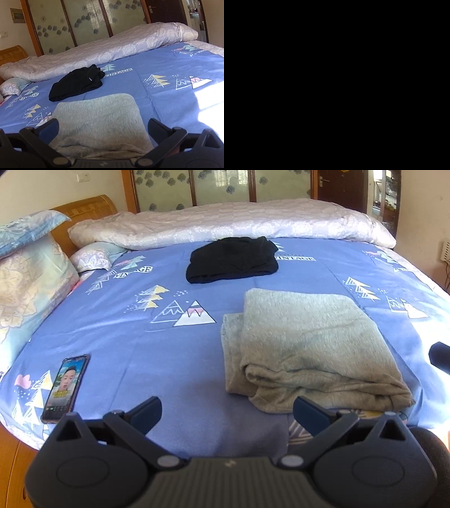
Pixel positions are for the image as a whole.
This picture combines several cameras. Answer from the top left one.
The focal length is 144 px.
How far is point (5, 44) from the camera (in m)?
1.572
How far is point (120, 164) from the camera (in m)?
0.055
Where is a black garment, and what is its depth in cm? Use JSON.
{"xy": [77, 82], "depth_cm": 69.1}
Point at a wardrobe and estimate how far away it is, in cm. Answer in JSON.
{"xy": [82, 14], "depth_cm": 219.7}
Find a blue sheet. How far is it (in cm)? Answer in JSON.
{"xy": [172, 97], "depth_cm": 40.8}
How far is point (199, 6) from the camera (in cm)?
242.6
